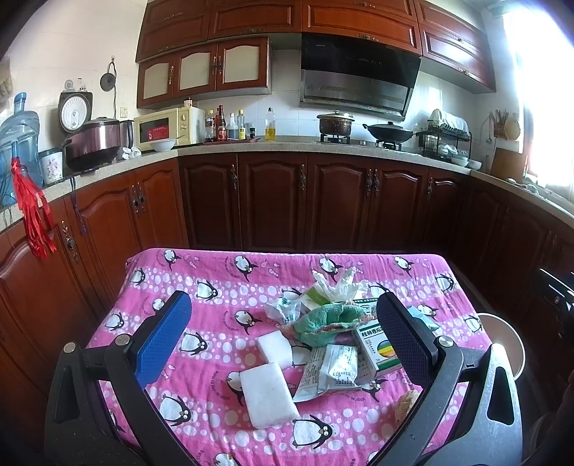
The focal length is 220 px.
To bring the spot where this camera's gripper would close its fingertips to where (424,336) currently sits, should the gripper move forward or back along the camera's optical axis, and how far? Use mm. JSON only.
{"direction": "back", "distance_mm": 61}

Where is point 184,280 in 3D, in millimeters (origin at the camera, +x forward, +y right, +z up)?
(470, -232, -107)

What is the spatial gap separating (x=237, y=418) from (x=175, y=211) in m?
1.270

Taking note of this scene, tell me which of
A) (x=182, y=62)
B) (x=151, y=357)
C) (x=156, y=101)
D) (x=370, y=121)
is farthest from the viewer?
(x=370, y=121)

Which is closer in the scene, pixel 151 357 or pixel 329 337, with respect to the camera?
pixel 151 357

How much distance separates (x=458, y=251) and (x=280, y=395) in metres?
1.706

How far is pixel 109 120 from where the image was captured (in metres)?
0.667

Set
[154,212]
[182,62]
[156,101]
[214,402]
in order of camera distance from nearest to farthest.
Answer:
[214,402], [154,212], [182,62], [156,101]

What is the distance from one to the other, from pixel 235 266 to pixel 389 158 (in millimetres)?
1129

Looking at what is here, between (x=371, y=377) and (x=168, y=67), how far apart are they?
79.94 inches

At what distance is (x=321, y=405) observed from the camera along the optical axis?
23.6 centimetres

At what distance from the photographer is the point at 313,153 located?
1186 mm

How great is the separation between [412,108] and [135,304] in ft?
7.234

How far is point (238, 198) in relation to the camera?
131.9cm

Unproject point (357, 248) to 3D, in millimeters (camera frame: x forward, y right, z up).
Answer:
(1435, 492, -96)

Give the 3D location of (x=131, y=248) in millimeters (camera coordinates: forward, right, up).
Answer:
(854, -710, -63)

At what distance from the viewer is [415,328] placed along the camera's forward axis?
0.247 feet

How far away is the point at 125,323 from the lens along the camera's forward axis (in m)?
0.340

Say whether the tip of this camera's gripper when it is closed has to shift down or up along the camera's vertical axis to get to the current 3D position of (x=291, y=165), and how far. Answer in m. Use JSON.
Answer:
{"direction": "up", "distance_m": 0.432}

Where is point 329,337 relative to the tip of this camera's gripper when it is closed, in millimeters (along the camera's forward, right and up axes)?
(184, 71, -125)

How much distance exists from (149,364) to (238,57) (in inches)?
67.48

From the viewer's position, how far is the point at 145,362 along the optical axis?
0.203 feet

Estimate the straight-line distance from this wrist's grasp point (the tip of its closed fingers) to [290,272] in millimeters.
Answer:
363

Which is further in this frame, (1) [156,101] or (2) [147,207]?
(1) [156,101]

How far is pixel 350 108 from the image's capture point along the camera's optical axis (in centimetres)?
151.7

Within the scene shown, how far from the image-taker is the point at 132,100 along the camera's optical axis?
1.210 m

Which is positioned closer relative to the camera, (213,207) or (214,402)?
(214,402)
